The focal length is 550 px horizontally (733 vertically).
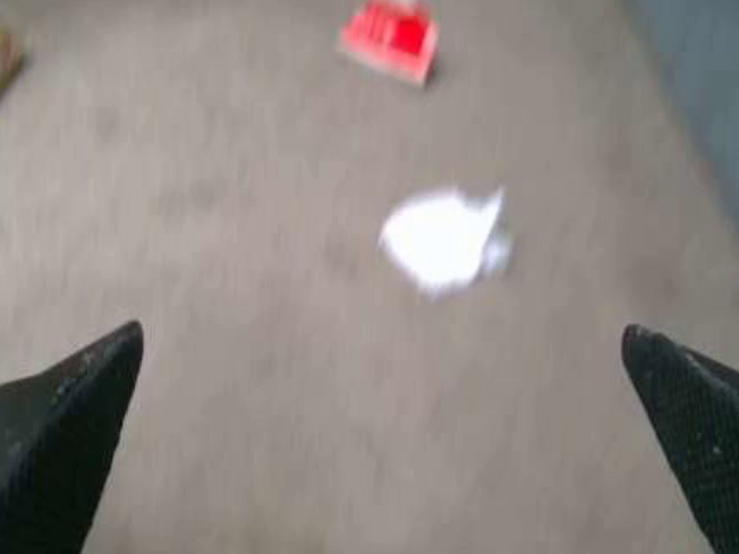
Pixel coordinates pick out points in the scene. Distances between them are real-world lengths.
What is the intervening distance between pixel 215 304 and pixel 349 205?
17.5 centimetres

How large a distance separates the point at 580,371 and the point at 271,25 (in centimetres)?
67.9

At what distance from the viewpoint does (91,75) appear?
79.1 centimetres

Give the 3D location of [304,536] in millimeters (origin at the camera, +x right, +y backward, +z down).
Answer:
(-44, -358, 130)

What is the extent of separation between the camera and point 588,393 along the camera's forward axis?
17.56 inches

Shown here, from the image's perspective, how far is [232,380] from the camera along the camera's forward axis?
1.446 feet

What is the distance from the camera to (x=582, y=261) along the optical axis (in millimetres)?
553

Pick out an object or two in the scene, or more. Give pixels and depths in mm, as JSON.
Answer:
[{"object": "white tissue", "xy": [447, 239], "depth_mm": 562}]

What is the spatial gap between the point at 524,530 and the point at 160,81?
0.67m

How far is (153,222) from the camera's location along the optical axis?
0.57 m

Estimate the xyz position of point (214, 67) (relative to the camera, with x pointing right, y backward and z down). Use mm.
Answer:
(-231, -816, -233)

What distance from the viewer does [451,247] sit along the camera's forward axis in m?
0.56

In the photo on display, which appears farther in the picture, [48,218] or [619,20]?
[619,20]

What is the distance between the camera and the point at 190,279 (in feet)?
1.69

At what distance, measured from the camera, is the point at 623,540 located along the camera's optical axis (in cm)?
36.7

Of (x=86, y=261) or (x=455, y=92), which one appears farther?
(x=455, y=92)

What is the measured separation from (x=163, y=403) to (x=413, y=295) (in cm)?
23.0

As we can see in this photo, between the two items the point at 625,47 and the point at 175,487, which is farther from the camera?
the point at 625,47
